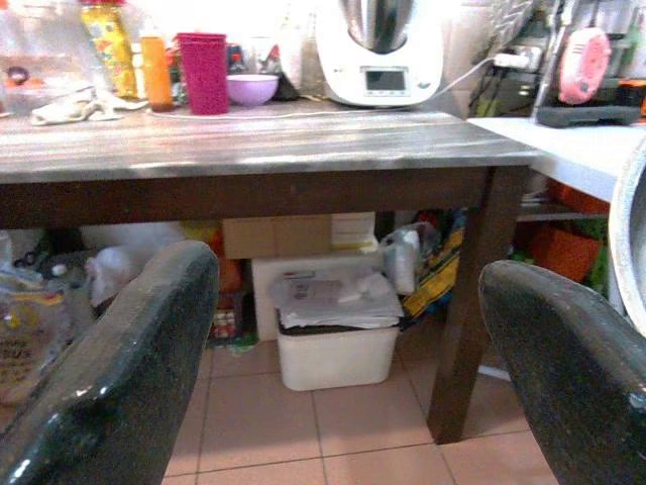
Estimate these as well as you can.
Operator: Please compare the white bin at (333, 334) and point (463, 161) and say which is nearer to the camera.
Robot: point (463, 161)
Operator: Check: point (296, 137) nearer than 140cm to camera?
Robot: yes
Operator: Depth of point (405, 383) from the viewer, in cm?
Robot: 107.9cm
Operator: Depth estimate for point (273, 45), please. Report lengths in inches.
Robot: 40.5in
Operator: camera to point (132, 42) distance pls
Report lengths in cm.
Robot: 102.4cm
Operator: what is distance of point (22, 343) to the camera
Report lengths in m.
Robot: 0.957m
